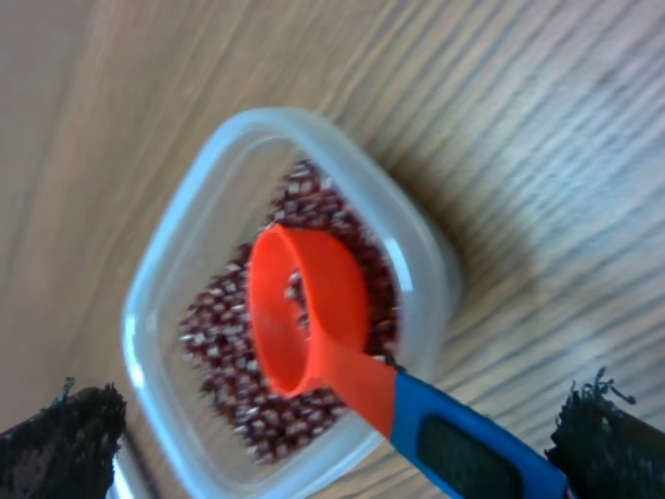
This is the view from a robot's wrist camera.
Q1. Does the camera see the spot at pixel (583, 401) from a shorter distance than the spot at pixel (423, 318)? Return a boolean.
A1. True

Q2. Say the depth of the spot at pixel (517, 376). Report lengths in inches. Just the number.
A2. 7.0

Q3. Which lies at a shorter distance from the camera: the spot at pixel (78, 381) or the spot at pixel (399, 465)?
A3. spot at pixel (399, 465)

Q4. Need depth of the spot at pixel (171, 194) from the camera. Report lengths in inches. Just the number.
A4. 12.5

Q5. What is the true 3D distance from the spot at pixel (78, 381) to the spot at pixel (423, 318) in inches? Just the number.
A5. 16.9

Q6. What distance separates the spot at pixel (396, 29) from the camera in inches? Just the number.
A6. 7.8

